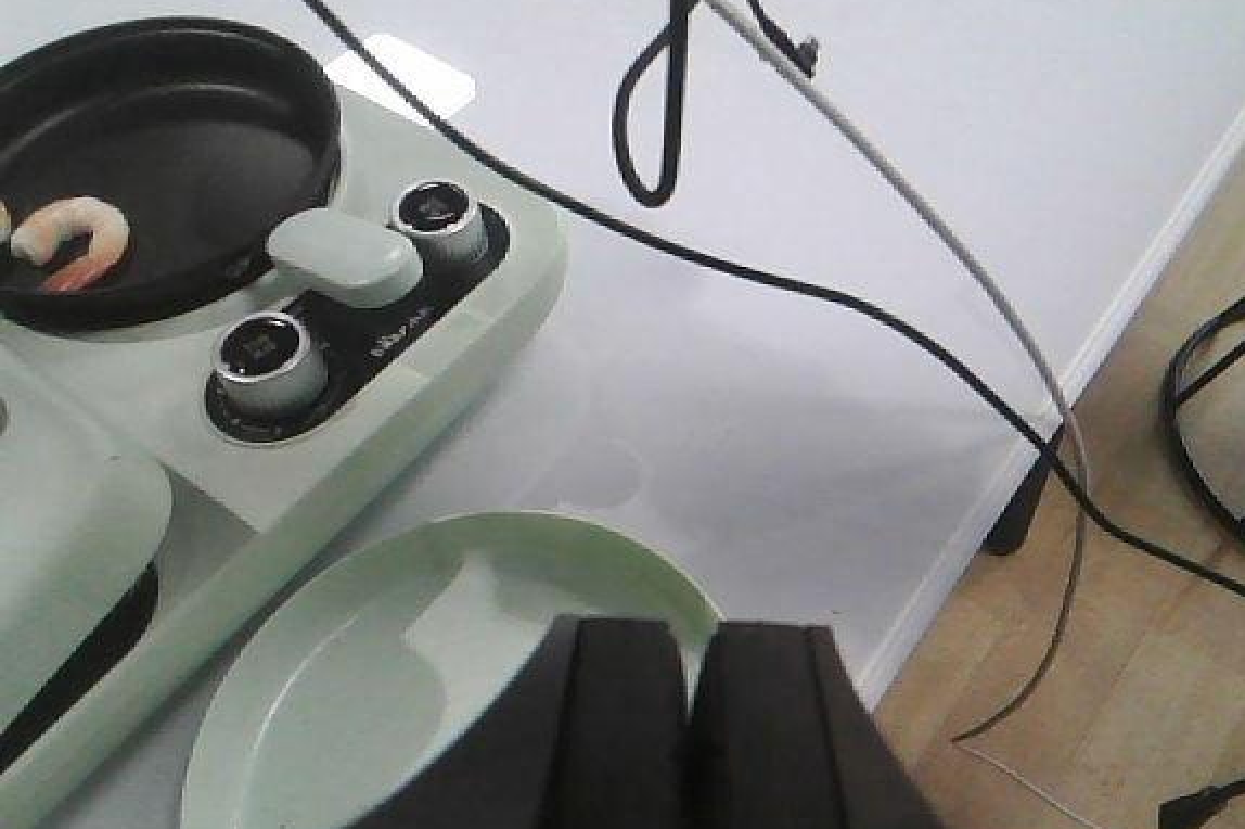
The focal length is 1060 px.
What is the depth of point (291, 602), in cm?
37.0
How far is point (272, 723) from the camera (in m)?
0.363
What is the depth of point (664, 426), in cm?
44.3
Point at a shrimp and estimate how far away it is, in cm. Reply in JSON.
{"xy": [70, 218], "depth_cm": 42.5}
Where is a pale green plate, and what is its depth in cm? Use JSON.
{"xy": [378, 662], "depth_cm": 37.7}
